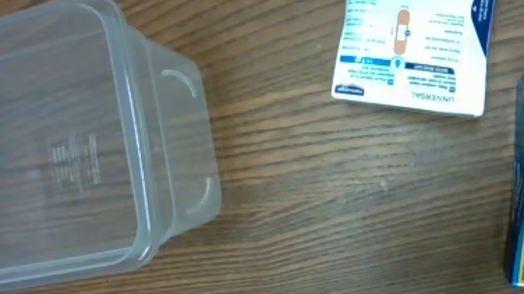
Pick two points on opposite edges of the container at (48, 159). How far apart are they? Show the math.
Actual size ≈ 13.4 cm
Opposite edges: (11, 16), (55, 281)
Size in pixels = √((55 − 11)² + (281 − 16)²) = 269 px
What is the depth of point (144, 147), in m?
0.21
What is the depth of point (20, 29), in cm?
23.0
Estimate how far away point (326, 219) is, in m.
0.29
